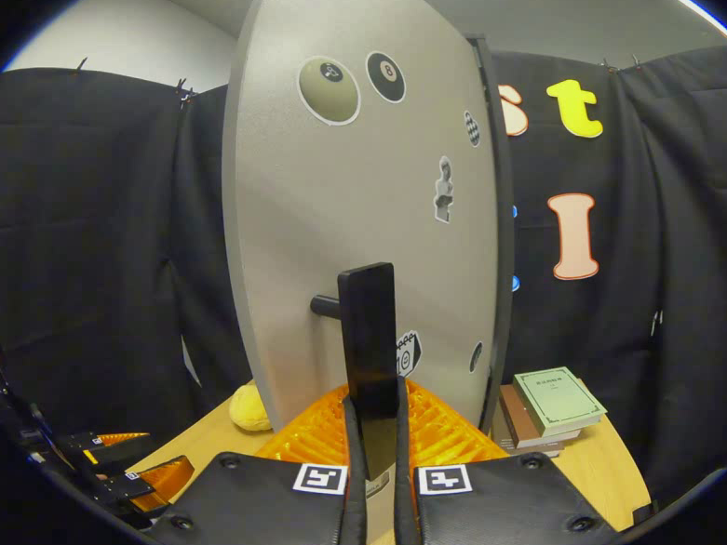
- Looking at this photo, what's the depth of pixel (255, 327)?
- 4.4 inches
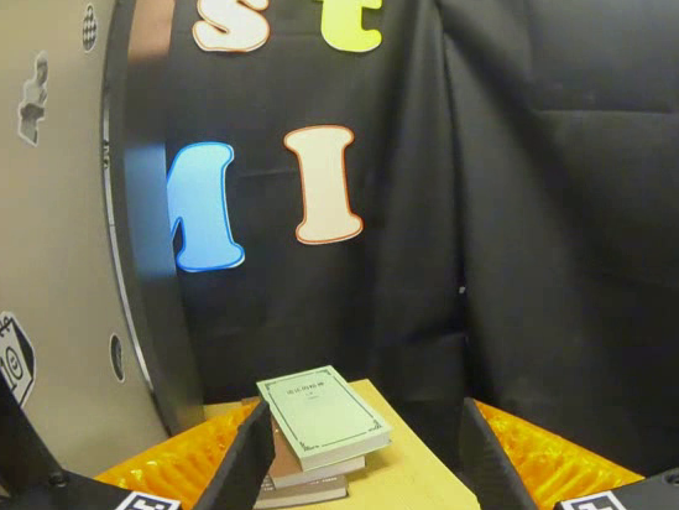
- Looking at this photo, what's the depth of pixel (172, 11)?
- 19.8 inches
